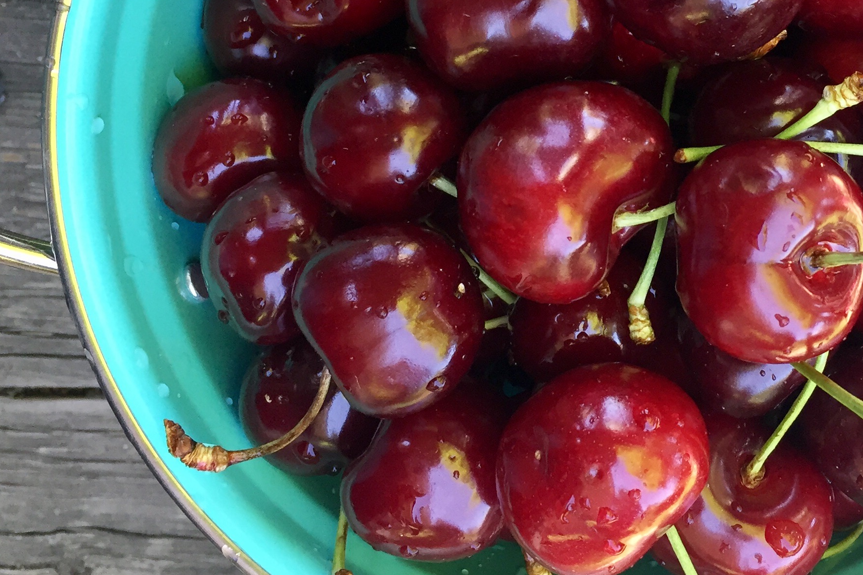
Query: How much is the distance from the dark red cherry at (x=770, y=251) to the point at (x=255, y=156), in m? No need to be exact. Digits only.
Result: 0.07
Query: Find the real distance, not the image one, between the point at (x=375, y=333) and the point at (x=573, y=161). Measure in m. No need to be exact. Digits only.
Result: 0.03
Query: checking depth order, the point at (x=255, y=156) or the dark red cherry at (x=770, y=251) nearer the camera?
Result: dark red cherry at (x=770, y=251)
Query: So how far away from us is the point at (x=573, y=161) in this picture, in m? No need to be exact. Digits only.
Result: 0.16
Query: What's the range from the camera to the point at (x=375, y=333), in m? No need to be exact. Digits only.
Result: 0.16
